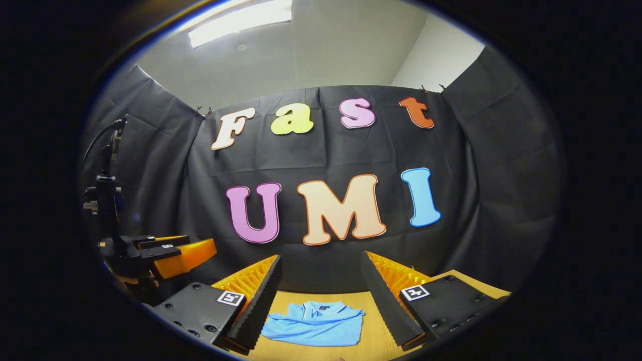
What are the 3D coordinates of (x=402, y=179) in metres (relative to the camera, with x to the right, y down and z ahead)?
(0.380, -0.025, 0.689)

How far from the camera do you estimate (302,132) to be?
31.38 inches

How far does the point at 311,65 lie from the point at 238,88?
1161mm

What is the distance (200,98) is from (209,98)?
0.170 meters

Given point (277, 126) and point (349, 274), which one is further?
point (277, 126)

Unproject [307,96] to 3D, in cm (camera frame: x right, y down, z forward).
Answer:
(-8.6, -62.6, 86.6)

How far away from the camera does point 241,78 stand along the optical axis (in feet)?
5.308

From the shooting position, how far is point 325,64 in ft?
5.629

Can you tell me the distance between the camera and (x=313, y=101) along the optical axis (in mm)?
857

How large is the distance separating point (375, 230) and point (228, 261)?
2.369 ft

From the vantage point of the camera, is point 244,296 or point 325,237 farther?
point 325,237

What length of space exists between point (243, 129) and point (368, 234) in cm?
85.2

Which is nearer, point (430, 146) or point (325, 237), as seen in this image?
point (325, 237)

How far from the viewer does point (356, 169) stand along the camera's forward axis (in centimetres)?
73.0

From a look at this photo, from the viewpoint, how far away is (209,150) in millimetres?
692

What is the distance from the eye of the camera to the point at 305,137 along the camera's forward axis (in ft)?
2.582

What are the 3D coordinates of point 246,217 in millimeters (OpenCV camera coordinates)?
(-342, 169, 657)

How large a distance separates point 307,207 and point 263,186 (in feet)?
0.761

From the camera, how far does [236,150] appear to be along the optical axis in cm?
72.4

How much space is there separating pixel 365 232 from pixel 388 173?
1.077 feet

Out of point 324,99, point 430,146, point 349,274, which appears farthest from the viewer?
point 324,99

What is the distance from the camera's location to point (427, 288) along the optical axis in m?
0.058

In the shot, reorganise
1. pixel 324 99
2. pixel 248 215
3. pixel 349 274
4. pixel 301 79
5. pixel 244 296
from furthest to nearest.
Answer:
pixel 301 79 → pixel 324 99 → pixel 248 215 → pixel 349 274 → pixel 244 296
